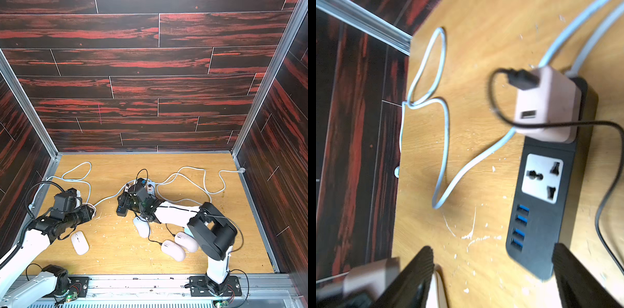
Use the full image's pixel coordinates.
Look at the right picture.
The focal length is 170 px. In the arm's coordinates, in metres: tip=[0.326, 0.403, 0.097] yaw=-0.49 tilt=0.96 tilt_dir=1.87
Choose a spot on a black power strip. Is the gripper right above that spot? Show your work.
Black power strip: pixel (540, 229)
Going straight down, the gripper lands at: (553, 233)
Error right in the picture ≈ -0.012 m
Error up in the picture ≈ 0.001 m
Picture right, in the arm's axes = (cos(yaw), sin(yaw)) = (cos(-0.49), sin(-0.49)) = (0.882, -0.471)
Picture up, in the arm's axes = (-sin(yaw), cos(yaw)) = (0.471, 0.882)
Move = error right × picture right + error up × picture up = -0.012 × (0.882, -0.471) + 0.001 × (0.471, 0.882) = (-0.010, 0.007) m
New position = tip + move = (0.326, 0.403) + (-0.010, 0.007) = (0.316, 0.410) m
Length of the move = √((-0.010)² + 0.007²) = 0.012 m
Lined up (within 0.02 m)? 0.012 < 0.02, so yes
